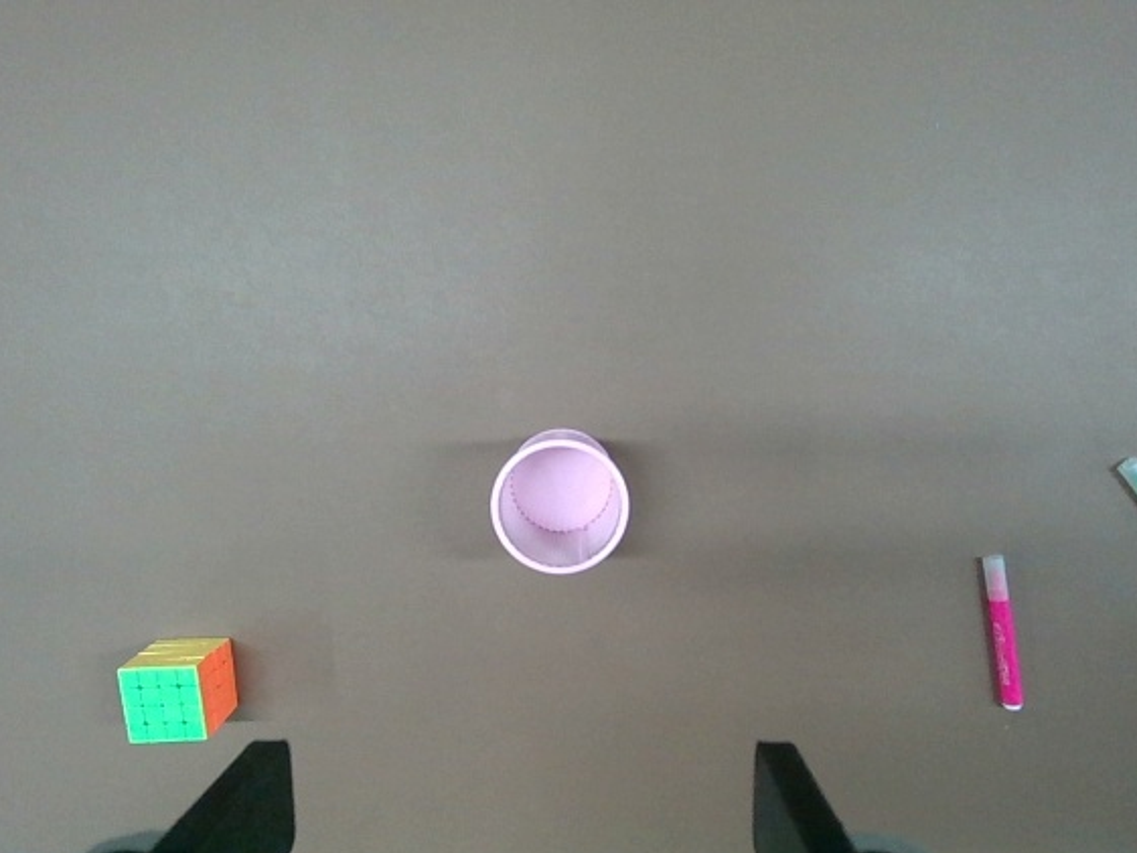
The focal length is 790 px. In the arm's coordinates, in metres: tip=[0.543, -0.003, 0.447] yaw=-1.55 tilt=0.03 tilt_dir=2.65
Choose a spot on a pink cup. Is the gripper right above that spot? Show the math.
Pink cup: pixel (560, 501)
Where the gripper would land: (569, 512)
Gap right in the picture ≈ -0.006 m
Gap up in the picture ≈ 0.008 m
Picture right, in the arm's axes = (cos(yaw), sin(yaw)) = (cos(-1.55), sin(-1.55)) = (0.021, -1.000)
Picture up, in the arm's axes = (-sin(yaw), cos(yaw)) = (1.000, 0.021)
Move = gap right · picture right + gap up · picture up = -0.006 · (0.021, -1.000) + 0.008 · (1.000, 0.021) = (0.008, 0.006) m
Goal = tip + move = (0.543, -0.003) + (0.008, 0.006) = (0.551, 0.003) m
Length of the move = √(0.008² + 0.006²) = 0.010 m
Lined up (within 0.02 m)? 0.010 < 0.02, so yes
